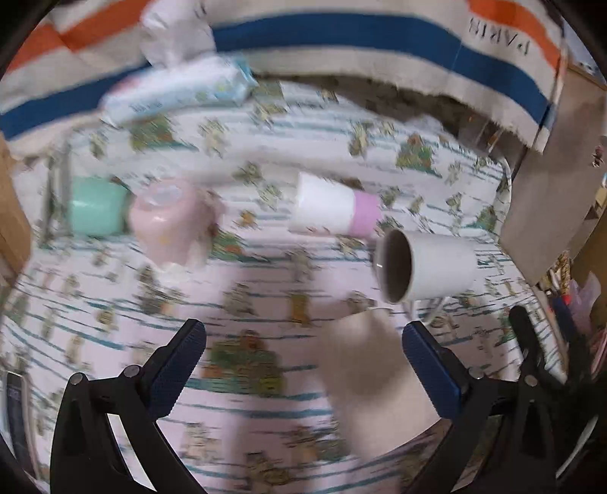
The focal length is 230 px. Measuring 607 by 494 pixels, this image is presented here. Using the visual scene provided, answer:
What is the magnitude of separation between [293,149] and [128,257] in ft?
0.852

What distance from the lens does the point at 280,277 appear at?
0.260 metres

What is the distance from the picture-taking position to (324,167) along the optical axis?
1.004 feet

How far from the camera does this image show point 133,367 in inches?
2.47

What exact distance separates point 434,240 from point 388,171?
0.505 feet

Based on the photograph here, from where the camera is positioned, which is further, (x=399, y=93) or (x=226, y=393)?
(x=399, y=93)

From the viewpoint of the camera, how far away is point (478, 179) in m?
0.352

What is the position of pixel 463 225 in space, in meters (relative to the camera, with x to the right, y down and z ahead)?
(0.357, -0.062, 0.424)

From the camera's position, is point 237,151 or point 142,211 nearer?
point 142,211

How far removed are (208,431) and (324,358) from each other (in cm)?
12.4

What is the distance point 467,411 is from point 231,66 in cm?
33.9

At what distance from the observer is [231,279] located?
249 mm

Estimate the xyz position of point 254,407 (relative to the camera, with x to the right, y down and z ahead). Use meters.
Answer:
(-0.039, 0.127, 0.161)

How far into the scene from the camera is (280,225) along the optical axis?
0.320 meters

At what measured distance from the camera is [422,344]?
8.6cm

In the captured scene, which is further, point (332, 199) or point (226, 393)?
point (332, 199)

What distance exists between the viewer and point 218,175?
296 mm

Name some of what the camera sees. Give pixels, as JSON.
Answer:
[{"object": "blurred beige cup", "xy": [374, 380]}]
